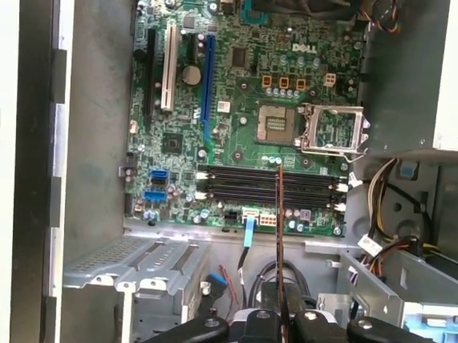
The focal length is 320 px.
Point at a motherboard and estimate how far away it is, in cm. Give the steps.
Location: (245, 91)
Endpoints: (131, 108), (361, 122)
Size in the image = sqrt((361 - 131)**2 + (122 - 108)**2) = 230 px
Actual size ~ 24.4 cm
Depth = focal length * actual size / size in the image = 320 * 24.4 / 230 = 33.9 cm
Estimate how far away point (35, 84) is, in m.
0.185
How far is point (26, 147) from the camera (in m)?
0.186
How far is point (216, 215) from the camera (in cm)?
35.2
